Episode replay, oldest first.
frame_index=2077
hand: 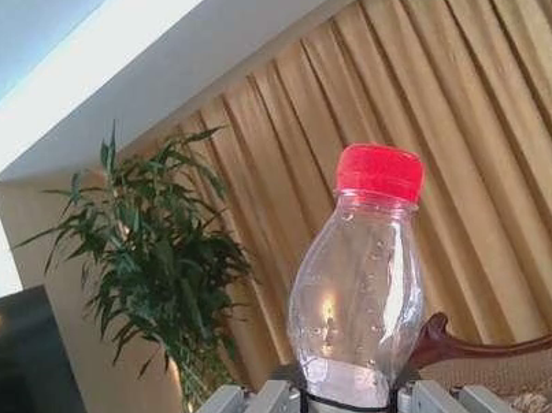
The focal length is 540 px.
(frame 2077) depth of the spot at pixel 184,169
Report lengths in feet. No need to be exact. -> 10 feet
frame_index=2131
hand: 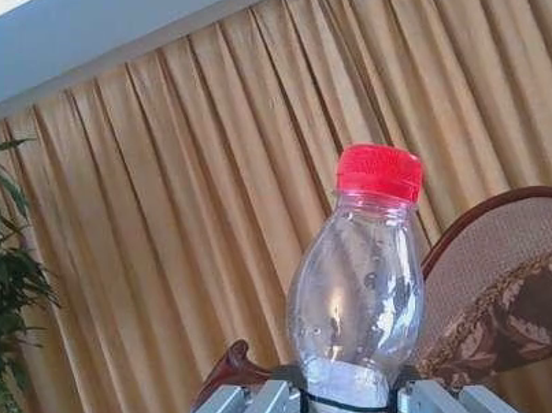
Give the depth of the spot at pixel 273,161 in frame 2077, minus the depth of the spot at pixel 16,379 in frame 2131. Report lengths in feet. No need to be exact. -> 2 feet
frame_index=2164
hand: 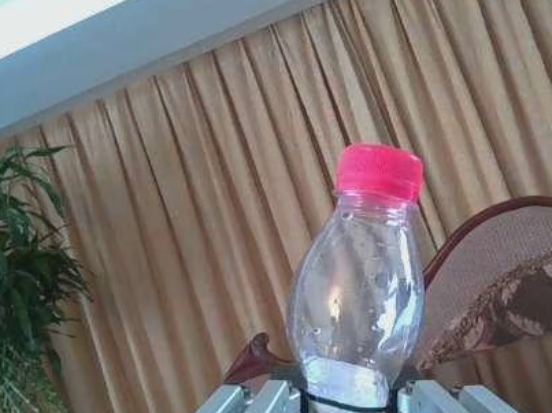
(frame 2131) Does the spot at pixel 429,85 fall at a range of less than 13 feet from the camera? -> yes
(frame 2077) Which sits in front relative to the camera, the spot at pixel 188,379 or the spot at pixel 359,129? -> the spot at pixel 188,379
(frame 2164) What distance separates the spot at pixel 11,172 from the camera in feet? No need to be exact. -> 8 feet
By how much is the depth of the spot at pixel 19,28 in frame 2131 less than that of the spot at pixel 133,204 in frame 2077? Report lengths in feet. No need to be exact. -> 1 foot
